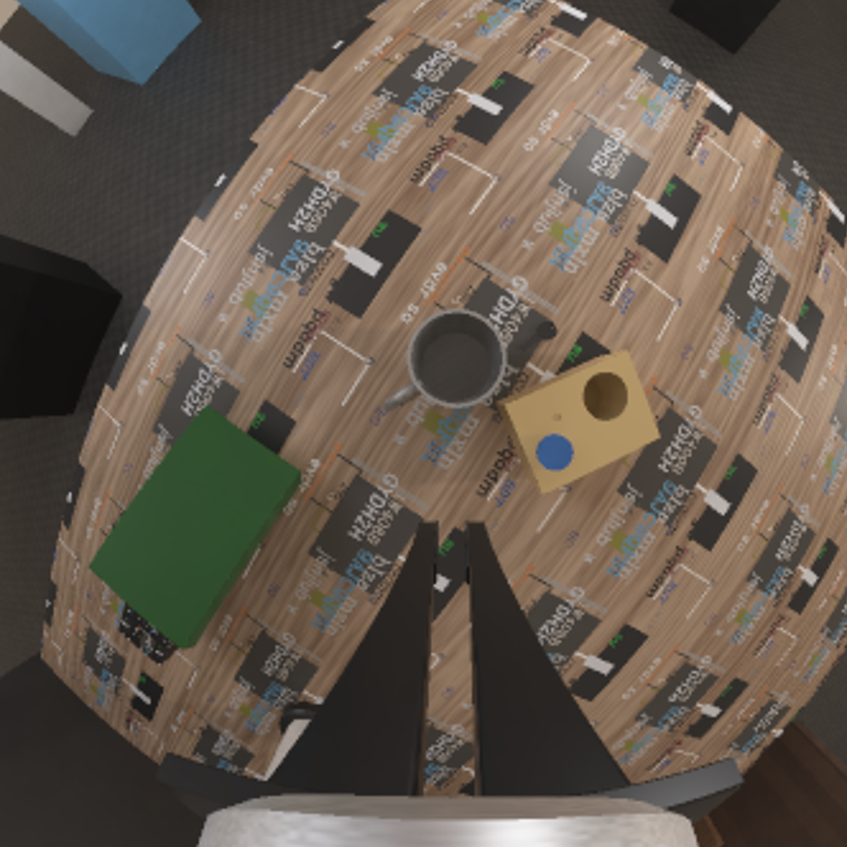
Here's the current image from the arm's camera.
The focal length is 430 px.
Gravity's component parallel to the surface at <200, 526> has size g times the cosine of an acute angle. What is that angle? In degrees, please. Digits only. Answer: 57
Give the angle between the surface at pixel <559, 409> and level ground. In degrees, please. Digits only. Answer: 1
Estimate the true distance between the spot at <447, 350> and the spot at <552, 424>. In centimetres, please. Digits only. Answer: 13.4
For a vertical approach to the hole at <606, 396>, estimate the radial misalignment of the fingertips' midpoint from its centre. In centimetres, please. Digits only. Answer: 13.6
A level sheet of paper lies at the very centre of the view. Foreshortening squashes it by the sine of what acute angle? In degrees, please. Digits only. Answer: 84
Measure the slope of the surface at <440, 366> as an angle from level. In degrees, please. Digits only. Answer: 1
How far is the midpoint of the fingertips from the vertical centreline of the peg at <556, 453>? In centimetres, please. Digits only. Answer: 8.5
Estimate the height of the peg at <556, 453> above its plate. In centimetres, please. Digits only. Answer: 0.9
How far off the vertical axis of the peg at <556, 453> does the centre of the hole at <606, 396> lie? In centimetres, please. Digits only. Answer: 6.6
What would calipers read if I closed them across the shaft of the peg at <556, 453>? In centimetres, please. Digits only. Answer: 3.0
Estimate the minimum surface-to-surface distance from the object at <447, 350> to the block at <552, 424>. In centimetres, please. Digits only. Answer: 1.6
